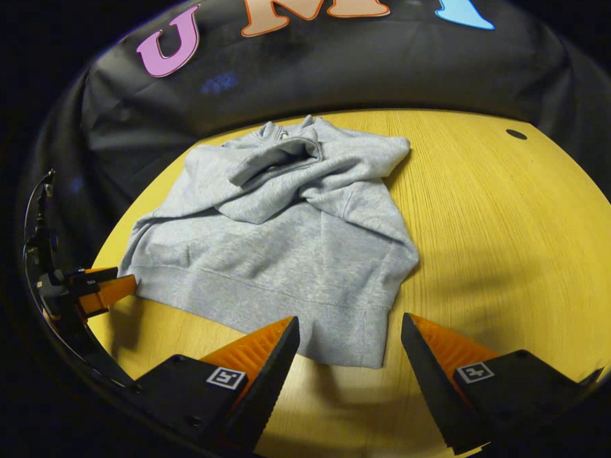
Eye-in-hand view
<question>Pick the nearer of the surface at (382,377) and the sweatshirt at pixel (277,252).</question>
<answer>surface at (382,377)</answer>
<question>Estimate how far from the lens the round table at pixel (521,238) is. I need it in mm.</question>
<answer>147</answer>
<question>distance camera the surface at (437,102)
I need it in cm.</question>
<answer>39.3</answer>
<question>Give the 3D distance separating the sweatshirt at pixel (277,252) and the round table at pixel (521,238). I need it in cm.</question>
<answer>26.5</answer>
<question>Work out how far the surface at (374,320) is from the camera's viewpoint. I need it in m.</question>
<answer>0.142</answer>
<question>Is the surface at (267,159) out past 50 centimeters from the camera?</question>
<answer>No</answer>
